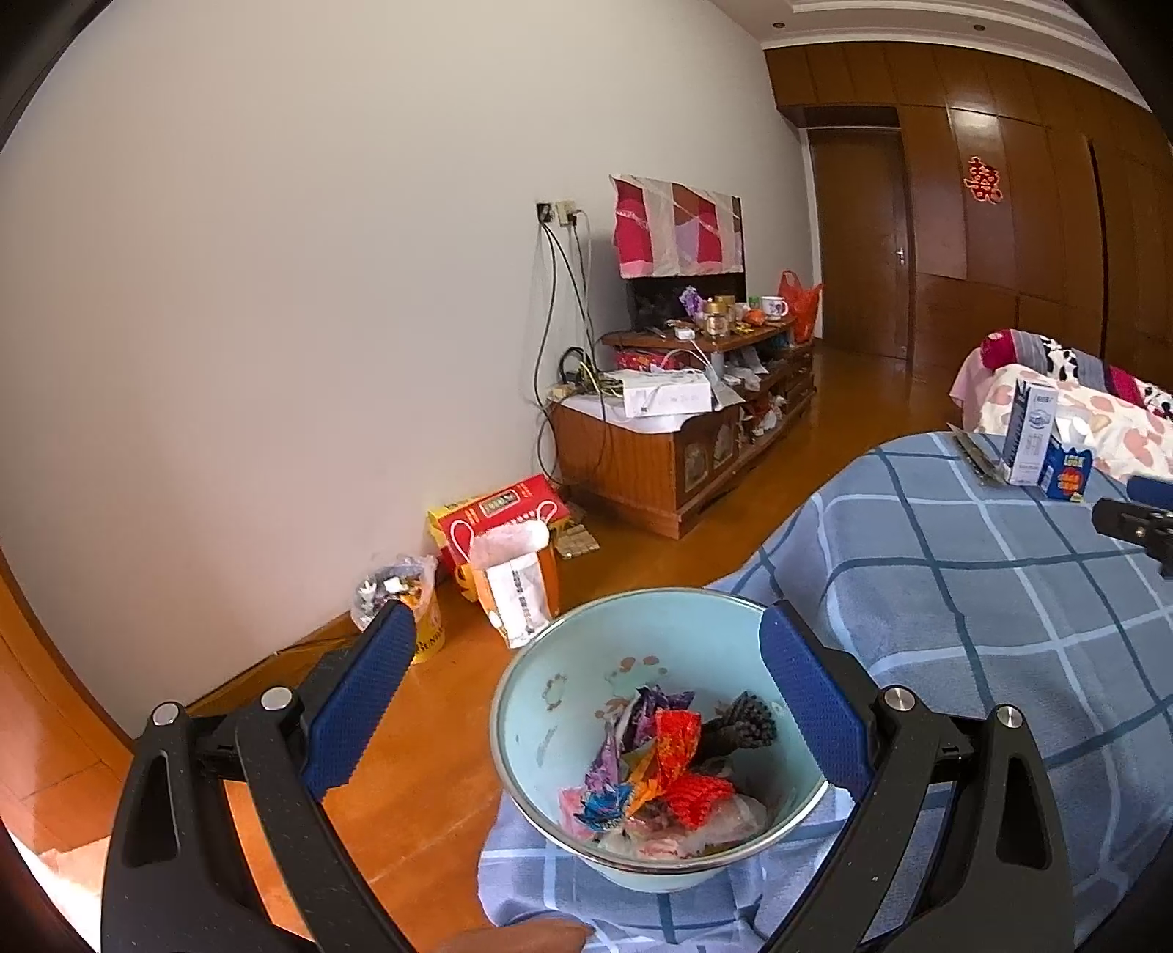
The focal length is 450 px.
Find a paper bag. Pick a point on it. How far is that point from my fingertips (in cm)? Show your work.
Where the fingertips would meet: at (587, 601), depth: about 13.1 cm
Paper bag: at (515, 570), depth: about 99.1 cm
Ahead = object depth - fingertip depth = 99.1 - 13.1 = 86.0 cm
Right of the fingertips: about -16.3 cm
Down from the fingertips: about 16.1 cm
Total distance = sqrt(ahead^2 + right^2 + down^2) = sqrt(86.0^2 + (-16.3)^2 + 16.1^2) = 89.0 cm
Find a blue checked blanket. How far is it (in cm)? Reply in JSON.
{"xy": [967, 594], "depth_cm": 26.0}
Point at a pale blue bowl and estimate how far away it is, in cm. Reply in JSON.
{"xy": [678, 640], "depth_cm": 35.8}
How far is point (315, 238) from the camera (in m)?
0.837
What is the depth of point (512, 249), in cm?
126.0
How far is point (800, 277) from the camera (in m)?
3.167
